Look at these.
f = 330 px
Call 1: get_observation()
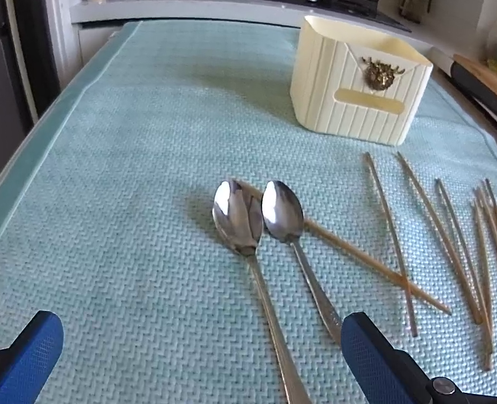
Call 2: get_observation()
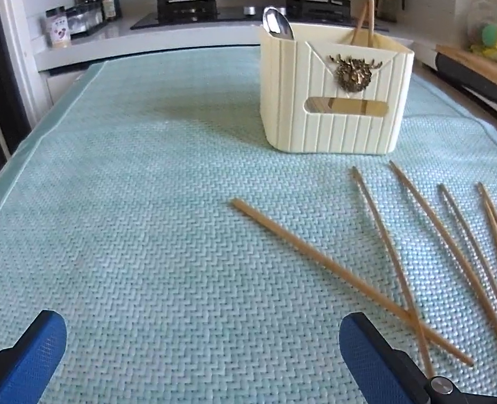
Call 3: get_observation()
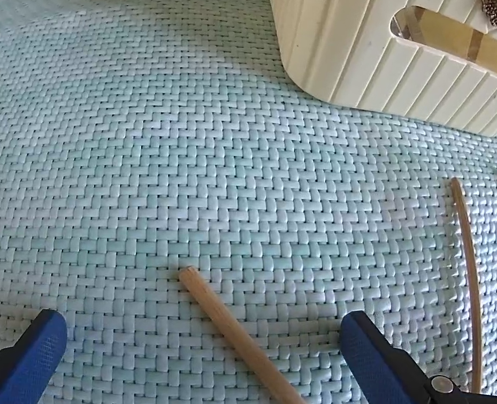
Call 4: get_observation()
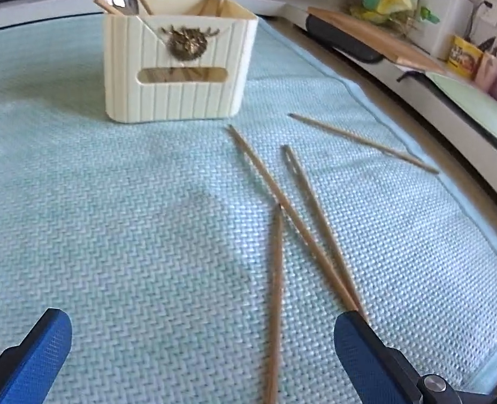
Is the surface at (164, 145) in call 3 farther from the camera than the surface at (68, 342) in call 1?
No.

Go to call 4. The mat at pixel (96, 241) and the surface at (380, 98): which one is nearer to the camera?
The mat at pixel (96, 241).

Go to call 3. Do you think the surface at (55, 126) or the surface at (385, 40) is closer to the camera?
The surface at (385, 40).

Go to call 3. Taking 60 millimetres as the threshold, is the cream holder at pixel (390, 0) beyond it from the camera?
Yes.

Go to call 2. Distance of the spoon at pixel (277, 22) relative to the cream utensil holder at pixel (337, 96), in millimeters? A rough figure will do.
~134 millimetres.

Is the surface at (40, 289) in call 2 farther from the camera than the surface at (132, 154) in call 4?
No.

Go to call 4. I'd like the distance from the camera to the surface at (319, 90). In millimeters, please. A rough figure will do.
~521 millimetres.

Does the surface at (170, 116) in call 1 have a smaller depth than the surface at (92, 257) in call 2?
No.

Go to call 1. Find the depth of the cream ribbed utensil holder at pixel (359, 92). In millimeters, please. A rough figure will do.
~375 millimetres.

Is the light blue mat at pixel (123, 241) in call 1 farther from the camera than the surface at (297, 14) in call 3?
Yes.

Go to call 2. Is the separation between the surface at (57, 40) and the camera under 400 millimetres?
No.

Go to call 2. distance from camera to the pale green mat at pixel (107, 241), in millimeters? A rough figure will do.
~253 millimetres.

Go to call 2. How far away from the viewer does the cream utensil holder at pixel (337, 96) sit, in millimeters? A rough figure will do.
~326 millimetres.

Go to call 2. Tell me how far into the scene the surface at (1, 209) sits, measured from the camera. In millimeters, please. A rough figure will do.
~282 millimetres.

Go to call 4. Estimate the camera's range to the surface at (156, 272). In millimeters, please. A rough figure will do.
~226 millimetres.

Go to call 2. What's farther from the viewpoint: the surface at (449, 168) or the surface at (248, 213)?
The surface at (449, 168).

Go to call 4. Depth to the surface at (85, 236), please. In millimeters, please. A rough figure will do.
~232 millimetres.

